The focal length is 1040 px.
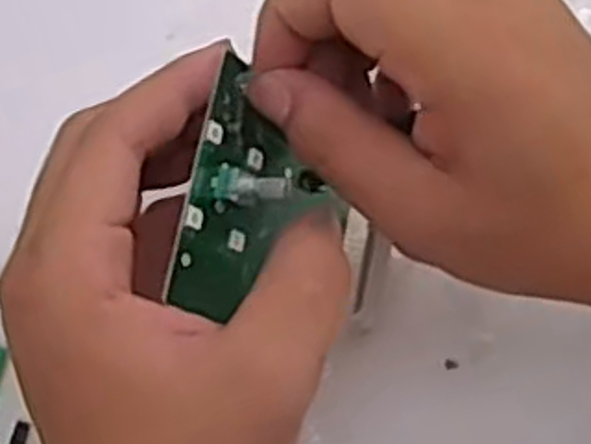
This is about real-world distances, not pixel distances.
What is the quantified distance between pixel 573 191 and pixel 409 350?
0.391 ft

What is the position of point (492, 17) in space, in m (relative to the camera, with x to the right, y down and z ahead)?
(0.049, -0.051, 0.262)

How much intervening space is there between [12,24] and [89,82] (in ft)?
0.139

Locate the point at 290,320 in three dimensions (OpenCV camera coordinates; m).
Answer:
(-0.001, 0.025, 0.268)

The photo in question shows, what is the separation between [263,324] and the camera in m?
0.266

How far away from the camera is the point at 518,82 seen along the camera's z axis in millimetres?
261

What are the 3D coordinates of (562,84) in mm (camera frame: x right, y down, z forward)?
(68, -35, 268)

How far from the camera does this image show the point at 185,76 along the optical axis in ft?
0.950

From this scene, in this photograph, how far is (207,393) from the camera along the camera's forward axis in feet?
0.855

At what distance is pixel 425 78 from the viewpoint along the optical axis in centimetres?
26.7

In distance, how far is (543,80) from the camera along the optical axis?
264mm

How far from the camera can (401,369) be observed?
37.4 cm

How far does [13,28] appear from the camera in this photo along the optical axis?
0.415m

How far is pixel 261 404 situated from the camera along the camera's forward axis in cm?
26.2
